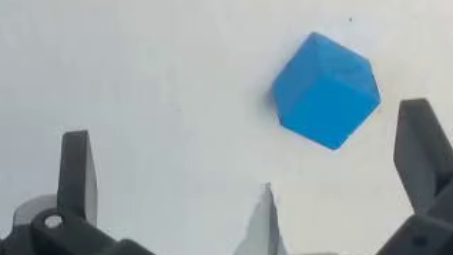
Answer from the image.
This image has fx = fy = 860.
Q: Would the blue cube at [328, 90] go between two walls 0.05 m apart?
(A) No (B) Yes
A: A
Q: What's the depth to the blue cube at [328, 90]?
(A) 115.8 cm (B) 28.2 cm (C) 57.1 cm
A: C
